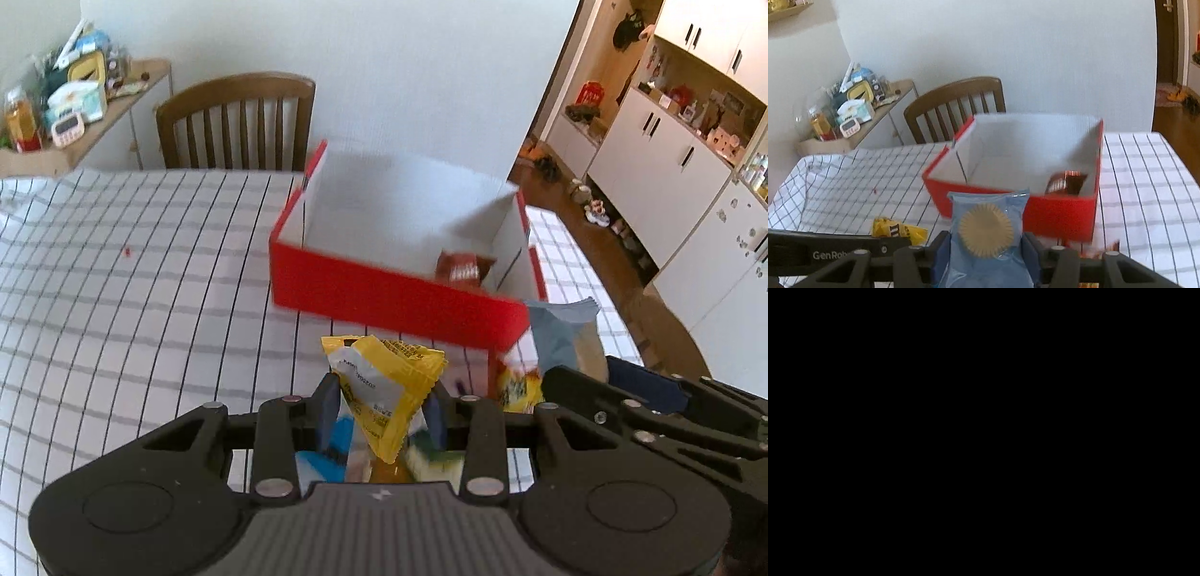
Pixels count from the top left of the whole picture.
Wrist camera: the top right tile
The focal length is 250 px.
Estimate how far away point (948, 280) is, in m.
0.12
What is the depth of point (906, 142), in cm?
113.6
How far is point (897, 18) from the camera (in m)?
0.99
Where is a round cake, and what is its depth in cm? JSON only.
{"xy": [985, 238], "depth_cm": 12.8}
